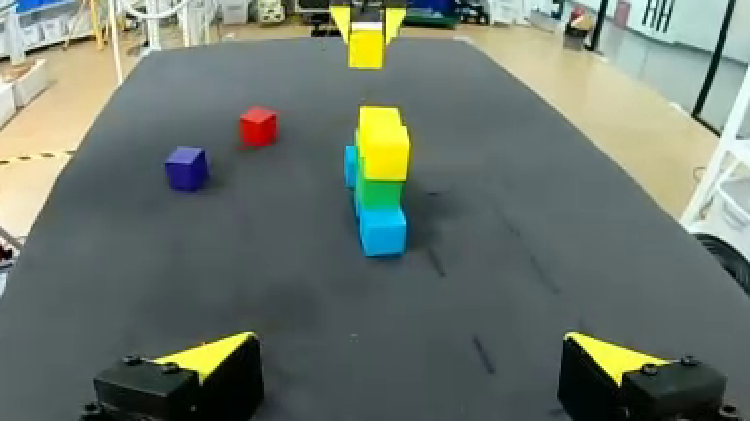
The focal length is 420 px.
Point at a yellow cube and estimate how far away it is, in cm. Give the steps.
Pixel: (384, 140)
Opposite edges: (385, 124), (385, 180)
Size in pixels = 180 − 124 = 56 px
True size ≈ 4.0 cm
Depth = focal length × true size / size in pixels = 420 × 4.0 / 56 = 30.0 cm
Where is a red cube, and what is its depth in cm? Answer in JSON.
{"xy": [258, 128], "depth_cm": 41.7}
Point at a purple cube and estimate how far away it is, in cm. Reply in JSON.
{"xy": [187, 164], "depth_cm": 33.7}
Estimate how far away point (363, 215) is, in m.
0.317
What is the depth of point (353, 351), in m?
0.249
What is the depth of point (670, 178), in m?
2.097
